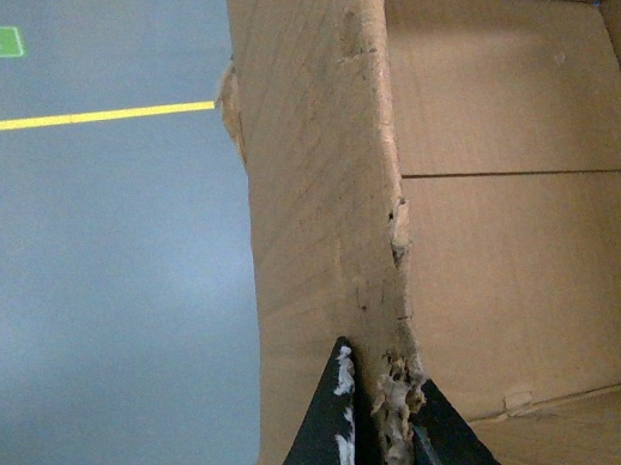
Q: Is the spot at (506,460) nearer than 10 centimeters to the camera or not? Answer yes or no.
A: No.
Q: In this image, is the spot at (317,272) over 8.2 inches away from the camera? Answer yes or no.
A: No.
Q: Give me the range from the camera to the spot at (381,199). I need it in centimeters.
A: 8.1 centimeters.
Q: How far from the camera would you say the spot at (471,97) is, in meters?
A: 0.325 meters.
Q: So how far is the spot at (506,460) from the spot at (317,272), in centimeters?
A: 15.9 centimeters.
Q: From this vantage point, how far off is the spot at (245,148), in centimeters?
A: 23.5 centimeters.
